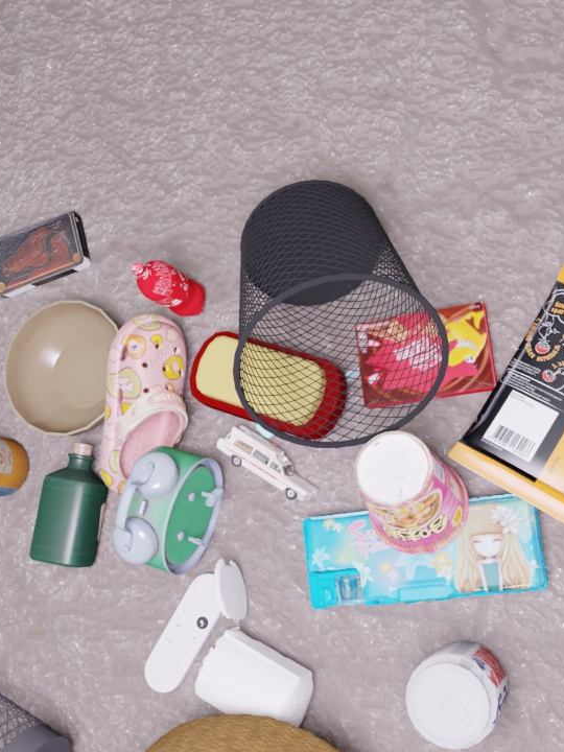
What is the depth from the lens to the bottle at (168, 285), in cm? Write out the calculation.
Edge pixels: (132, 265), (203, 308)
Physical span across the view ≈ 8.6 cm
Apparent span = √((203 − 132)² + (308 − 265)²) = 83 px
Focal length ≈ 960 px
Distance = focal length × physical span ÷ apparent span = 960 × 8.6 ÷ 83 = 99.5 cm
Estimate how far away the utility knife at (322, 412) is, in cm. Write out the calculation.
Edge pixels: (278, 431), (344, 374)
Physical span across the view ≈ 9.1 cm
Apparent span = √((344 − 278)² + (431 − 374)²) = 87 px
Distance = focal length × physical span ÷ apparent span = 960 × 9.1 ÷ 87 = 100.4 cm
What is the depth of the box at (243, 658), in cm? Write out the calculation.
Edge pixels: (234, 561), (234, 713)
Physical span across the view ≈ 15.1 cm
Apparent span = 713 − 561 = 152 px
Distance = focal length × physical span ÷ apparent span = 960 × 15.1 ÷ 152 = 95.4 cm
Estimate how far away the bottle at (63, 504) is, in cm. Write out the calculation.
Edge pixels: (83, 443), (60, 566)
Physical span across the view ≈ 13.6 cm
Apparent span = √((83 − 60)² + (566 − 443)²) = 125 px
Distance = focal length × physical span ÷ apparent span = 960 × 13.6 ÷ 125 = 104.4 cm
